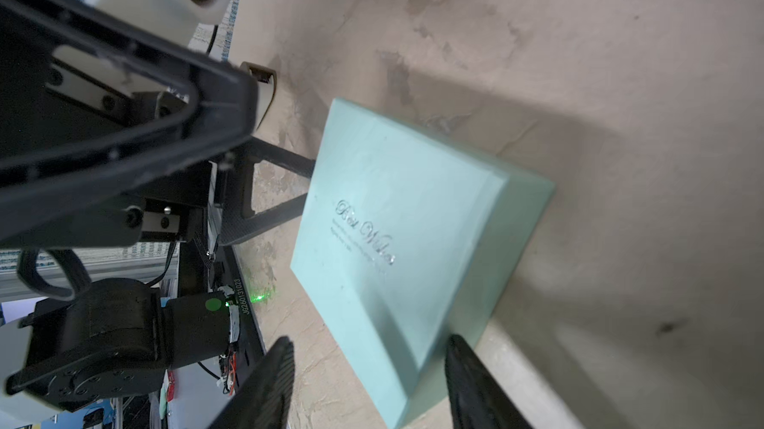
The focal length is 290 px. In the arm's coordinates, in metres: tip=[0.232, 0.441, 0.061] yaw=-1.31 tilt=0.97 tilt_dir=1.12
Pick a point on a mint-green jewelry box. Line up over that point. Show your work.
Mint-green jewelry box: at (420, 218)
Going straight down, the gripper lands at: (398, 342)
Error right in the picture ≈ 0.010 m
Error up in the picture ≈ 0.042 m
Picture right, in the arm's axes = (cos(yaw), sin(yaw)) = (cos(-1.31), sin(-1.31)) = (0.258, -0.966)
Picture up, in the arm's axes = (-sin(yaw), cos(yaw)) = (0.966, 0.258)
Move = error right × picture right + error up × picture up = 0.010 × (0.258, -0.966) + 0.042 × (0.966, 0.258) = (0.043, 0.001) m
Target = tip + move = (0.232, 0.441) + (0.043, 0.001) = (0.275, 0.442) m
Distance to move = √(0.043² + 0.001²) = 0.043 m
Lined up to begin with (within 0.02 m)? 0.043 ≥ 0.02, so no
